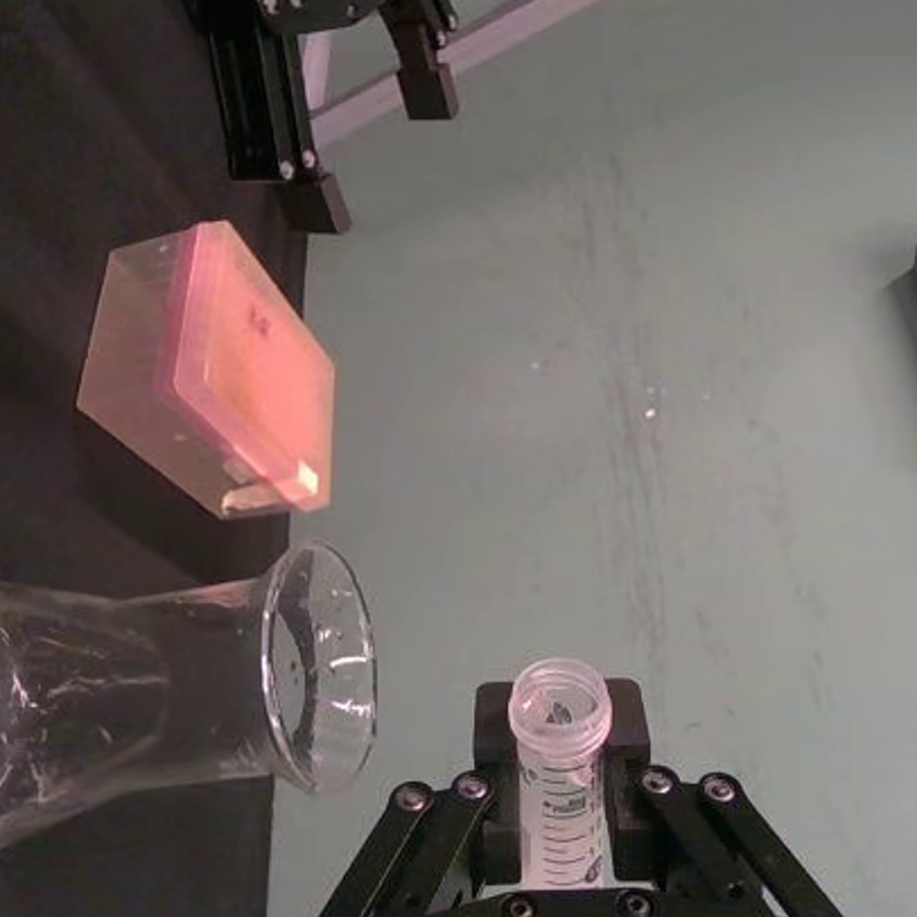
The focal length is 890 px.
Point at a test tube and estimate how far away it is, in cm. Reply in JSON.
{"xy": [559, 710], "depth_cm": 14.8}
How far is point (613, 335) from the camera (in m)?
0.915
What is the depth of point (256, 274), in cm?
38.5
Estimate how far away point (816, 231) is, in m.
0.915
